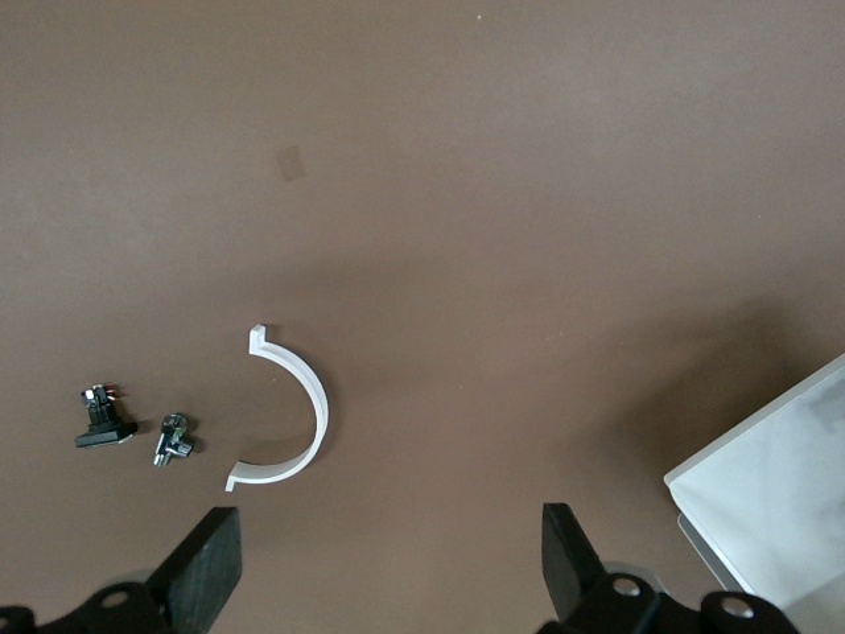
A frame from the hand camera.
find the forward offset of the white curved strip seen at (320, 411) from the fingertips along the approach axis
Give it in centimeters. About 37.0 centimeters along the axis.
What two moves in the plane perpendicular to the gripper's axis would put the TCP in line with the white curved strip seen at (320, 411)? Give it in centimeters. It's 10.2 centimeters left and 6.4 centimeters down.
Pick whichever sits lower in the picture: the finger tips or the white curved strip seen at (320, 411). The finger tips are lower in the picture.
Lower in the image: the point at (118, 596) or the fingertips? In the image, the point at (118, 596) appears lower than the fingertips.
